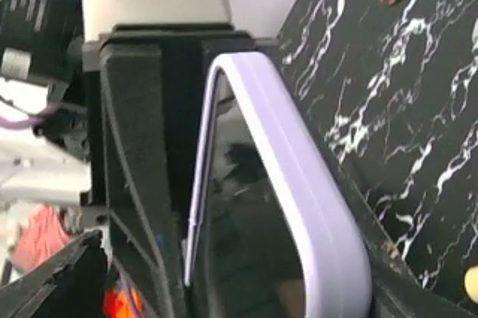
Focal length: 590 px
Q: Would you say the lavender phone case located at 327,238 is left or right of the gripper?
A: right
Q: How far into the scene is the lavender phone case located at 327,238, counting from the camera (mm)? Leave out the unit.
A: 109
